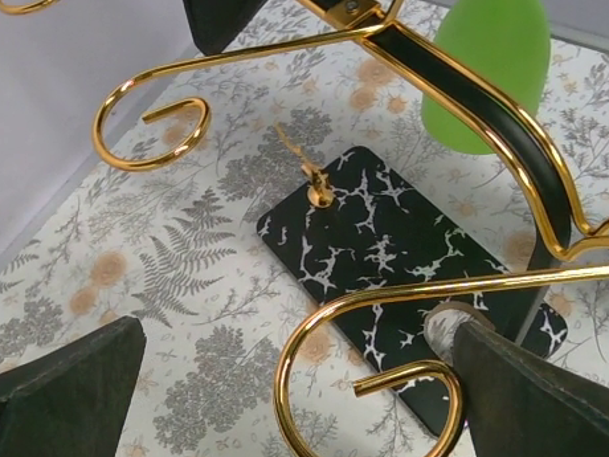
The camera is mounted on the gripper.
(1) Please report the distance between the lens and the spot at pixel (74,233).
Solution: about 56.8 cm
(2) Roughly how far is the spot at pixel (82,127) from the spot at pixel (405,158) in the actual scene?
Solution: about 38.1 cm
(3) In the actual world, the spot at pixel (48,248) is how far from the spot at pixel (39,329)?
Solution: about 9.5 cm
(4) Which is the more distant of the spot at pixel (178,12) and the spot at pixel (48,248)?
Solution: the spot at pixel (178,12)
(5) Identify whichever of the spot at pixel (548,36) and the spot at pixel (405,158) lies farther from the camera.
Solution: the spot at pixel (405,158)
